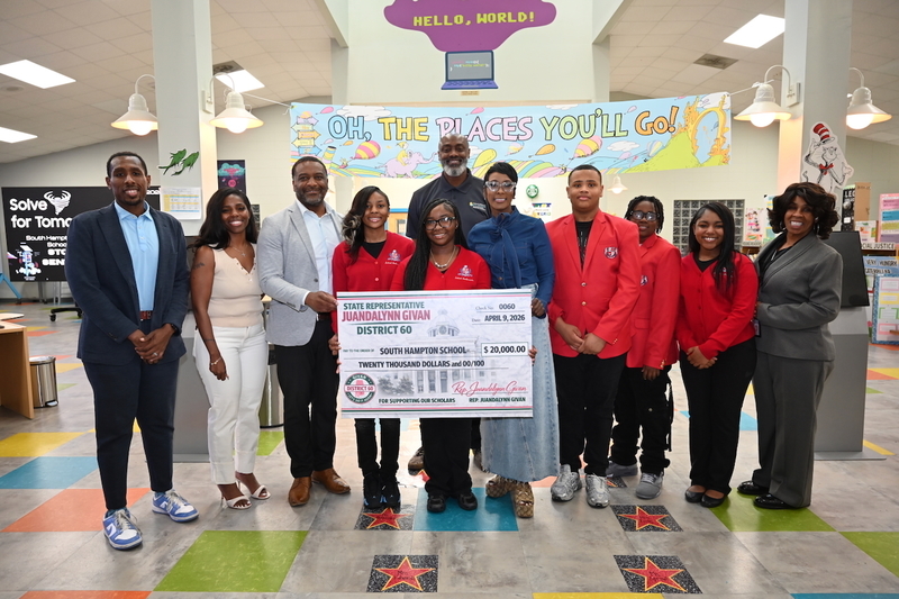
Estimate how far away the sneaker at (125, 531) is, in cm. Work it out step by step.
Edge pixels: (110, 510), (130, 549)
Physical size parallel to the image plane ≈ 19.6 cm
Size in the image = √((130 - 110)² + (549 - 510)²) = 44 px
Focal length ≈ 600 px
Depth = focal length · physical size / size in the image = 600 · 19.6 / 44 = 267.3 cm
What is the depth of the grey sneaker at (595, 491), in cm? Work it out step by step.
Edge pixels: (597, 475), (597, 508)
Physical size parallel to the image plane ≈ 17.2 cm
Size in the image = 508 - 475 = 33 px
Depth = focal length · physical size / size in the image = 600 · 17.2 / 33 = 312.7 cm
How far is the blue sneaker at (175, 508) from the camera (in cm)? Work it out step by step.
Edge pixels: (152, 496), (197, 516)
Physical size parallel to the image plane ≈ 24.2 cm
Size in the image = √((197 - 152)² + (516 - 496)²) = 49 px
Depth = focal length · physical size / size in the image = 600 · 24.2 / 49 = 296.3 cm
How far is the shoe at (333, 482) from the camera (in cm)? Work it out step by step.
Edge pixels: (314, 471), (348, 493)
Physical size parallel to the image plane ≈ 21.5 cm
Size in the image = √((348 - 314)² + (493 - 471)²) = 40 px
Depth = focal length · physical size / size in the image = 600 · 21.5 / 40 = 322.5 cm
